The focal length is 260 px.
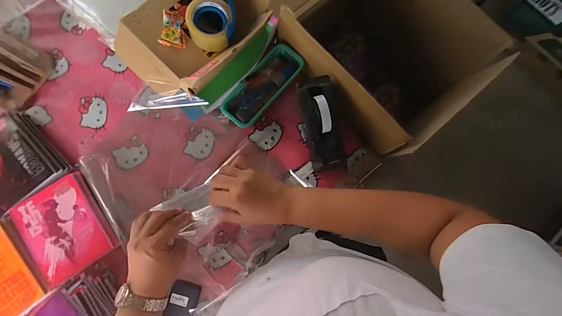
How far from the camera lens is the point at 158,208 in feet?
1.381

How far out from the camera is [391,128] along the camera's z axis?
54.9 cm

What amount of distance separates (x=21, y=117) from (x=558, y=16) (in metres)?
1.912

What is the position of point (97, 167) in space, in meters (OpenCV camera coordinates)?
(-0.430, 0.023, 0.604)

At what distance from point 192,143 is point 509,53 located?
1.586 m

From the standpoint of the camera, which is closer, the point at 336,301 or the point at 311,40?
the point at 336,301

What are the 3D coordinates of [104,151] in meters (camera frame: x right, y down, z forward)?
(-0.424, -0.016, 0.622)

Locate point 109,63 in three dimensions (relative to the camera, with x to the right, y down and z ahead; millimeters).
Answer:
(-442, -243, 666)

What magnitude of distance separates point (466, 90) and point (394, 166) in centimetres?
90.4

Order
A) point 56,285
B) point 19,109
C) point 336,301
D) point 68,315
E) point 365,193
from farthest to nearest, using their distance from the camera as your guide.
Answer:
point 19,109, point 56,285, point 68,315, point 365,193, point 336,301

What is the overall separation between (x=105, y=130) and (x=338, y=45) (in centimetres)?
72.2

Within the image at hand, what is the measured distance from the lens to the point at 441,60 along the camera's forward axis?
73.0cm

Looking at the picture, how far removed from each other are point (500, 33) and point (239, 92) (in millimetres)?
598

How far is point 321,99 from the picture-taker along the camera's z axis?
1.784 ft

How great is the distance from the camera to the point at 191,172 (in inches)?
24.71

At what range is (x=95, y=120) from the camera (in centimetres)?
64.2

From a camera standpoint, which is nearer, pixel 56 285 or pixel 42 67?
pixel 56 285

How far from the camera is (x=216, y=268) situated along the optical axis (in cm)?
59.3

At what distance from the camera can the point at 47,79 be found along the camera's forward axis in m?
0.649

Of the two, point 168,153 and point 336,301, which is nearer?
point 336,301

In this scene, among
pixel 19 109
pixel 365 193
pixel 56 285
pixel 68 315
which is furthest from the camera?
pixel 19 109

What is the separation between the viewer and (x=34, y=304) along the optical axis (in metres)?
0.543

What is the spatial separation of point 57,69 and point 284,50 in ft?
1.886
